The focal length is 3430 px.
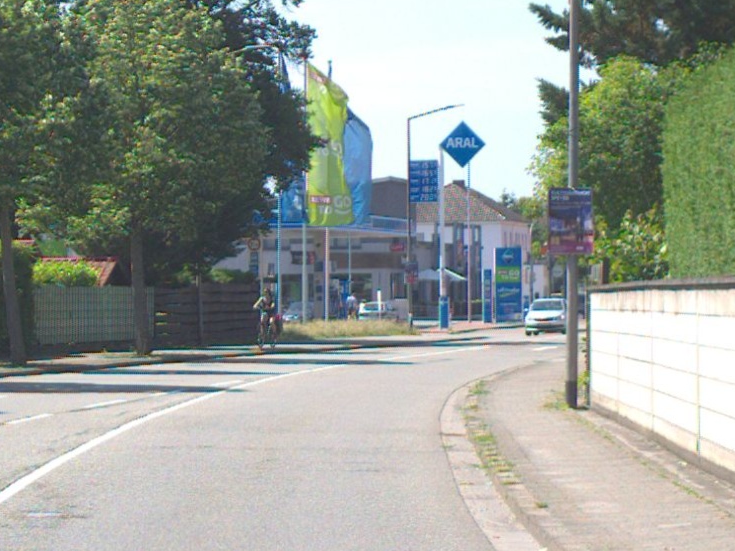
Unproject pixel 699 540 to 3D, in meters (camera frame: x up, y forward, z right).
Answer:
(-1.55, 20.24, 1.95)

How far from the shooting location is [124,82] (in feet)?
223

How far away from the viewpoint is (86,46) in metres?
68.3

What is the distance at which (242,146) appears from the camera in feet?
262

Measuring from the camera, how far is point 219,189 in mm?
78619

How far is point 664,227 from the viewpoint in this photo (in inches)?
1786

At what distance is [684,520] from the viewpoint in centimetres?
2193

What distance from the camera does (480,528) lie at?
2262 centimetres

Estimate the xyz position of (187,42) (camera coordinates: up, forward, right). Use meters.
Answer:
(5.34, 78.91, -4.15)

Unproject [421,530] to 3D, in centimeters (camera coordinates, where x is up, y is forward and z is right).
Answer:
(-164, 2221, 35)

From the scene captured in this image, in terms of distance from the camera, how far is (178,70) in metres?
78.5

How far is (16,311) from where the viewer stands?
75.0 m
